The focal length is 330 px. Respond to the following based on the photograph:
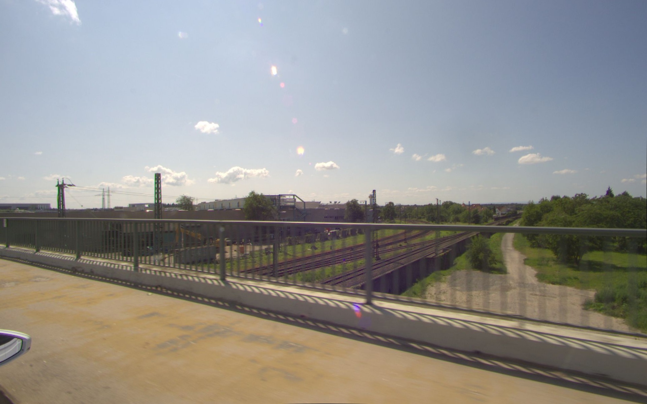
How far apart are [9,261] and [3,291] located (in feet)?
13.4

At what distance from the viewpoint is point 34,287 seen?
5.89m

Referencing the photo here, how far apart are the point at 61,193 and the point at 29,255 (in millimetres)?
37067

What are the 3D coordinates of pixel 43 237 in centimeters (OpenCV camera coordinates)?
(-750, 75, 887)

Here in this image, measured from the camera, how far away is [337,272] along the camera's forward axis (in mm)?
50325

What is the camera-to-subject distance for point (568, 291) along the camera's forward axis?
36881 mm

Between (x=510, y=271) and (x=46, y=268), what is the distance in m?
53.1

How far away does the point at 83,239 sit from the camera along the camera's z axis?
768 centimetres

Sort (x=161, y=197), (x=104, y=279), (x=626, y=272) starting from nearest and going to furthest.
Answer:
(x=104, y=279), (x=161, y=197), (x=626, y=272)

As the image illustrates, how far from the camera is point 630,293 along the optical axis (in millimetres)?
29260

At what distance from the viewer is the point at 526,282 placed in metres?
41.0

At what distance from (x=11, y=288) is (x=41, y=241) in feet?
13.2

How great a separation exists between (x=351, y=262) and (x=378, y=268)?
24.7ft

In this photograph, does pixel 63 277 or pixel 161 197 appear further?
pixel 161 197

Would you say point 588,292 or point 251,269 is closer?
point 588,292

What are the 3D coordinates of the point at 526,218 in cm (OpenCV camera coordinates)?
(4677, 224, 7619)

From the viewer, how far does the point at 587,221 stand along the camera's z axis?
49.9 meters

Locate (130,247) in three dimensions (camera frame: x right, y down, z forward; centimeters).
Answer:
(-378, 74, 647)

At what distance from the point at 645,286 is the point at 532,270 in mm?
17978

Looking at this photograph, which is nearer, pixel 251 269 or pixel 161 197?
pixel 161 197

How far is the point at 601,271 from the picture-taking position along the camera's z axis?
47.0 metres

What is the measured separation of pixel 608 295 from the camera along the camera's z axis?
29413 millimetres

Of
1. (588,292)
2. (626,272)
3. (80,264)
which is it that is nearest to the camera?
(80,264)
